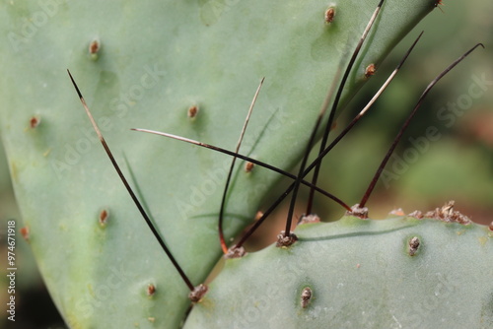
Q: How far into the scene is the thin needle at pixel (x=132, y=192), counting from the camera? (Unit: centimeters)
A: Roughly 27cm.
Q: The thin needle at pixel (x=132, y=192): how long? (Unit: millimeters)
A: 70mm end to end.
